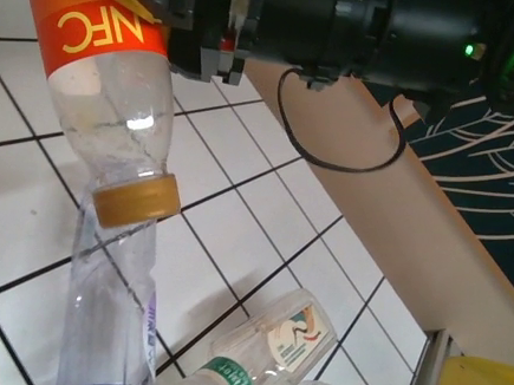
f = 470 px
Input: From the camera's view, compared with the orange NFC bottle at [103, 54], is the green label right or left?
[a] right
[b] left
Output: [a]
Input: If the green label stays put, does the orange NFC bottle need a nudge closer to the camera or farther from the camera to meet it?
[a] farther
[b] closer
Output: [a]
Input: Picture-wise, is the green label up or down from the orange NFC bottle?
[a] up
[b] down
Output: [b]
